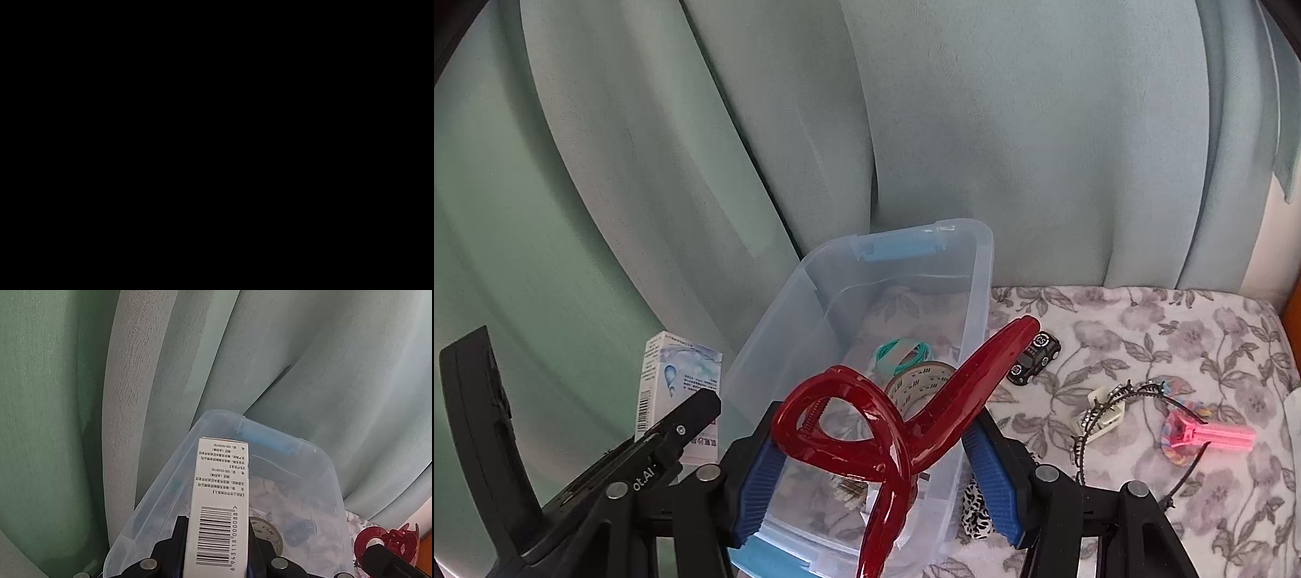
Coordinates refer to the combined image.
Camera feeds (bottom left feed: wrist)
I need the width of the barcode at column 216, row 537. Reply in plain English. The barcode at column 216, row 537: about 1.3 centimeters.
